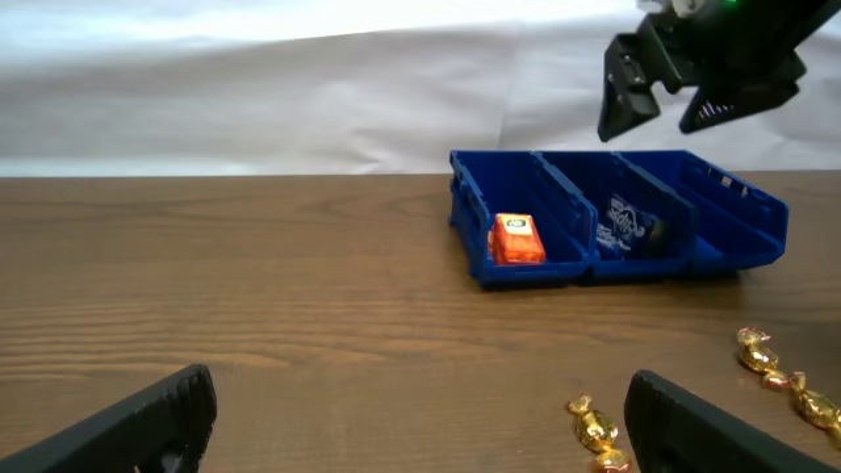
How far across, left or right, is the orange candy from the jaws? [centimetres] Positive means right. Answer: 7.7
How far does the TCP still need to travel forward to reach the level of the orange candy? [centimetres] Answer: 28.1
